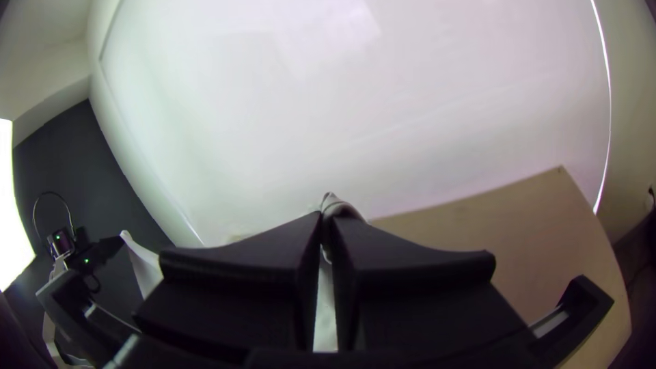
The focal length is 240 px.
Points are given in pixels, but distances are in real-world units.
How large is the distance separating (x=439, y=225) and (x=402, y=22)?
17.88 inches

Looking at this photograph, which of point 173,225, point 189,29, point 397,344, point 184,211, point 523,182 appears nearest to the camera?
point 397,344

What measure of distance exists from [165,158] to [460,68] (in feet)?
3.79

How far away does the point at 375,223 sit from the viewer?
2.022 feet

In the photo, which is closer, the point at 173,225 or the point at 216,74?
the point at 216,74

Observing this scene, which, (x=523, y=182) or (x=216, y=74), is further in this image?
(x=216, y=74)

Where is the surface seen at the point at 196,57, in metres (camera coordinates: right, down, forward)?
(-0.398, -0.300, 0.593)

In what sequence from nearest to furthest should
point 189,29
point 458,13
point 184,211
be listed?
point 458,13, point 189,29, point 184,211

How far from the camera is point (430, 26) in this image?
15.35 inches

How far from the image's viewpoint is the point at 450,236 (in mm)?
436

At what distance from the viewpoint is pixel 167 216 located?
1237mm

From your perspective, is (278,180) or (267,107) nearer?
(267,107)

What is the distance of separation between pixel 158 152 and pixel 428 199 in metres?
1.14

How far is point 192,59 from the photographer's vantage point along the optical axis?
60.0 centimetres

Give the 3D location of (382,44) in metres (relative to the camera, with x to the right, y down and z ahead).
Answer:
(0.115, -0.231, 0.439)

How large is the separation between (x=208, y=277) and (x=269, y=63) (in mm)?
571

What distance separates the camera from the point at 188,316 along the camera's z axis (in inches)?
1.13

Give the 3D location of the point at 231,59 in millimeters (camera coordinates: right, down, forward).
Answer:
(-258, -261, 561)

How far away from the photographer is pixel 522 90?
0.37 metres

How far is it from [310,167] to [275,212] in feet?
0.84

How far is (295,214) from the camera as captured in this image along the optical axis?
754mm

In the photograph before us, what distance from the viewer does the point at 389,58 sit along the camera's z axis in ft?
1.47

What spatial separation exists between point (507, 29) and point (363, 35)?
0.32 metres
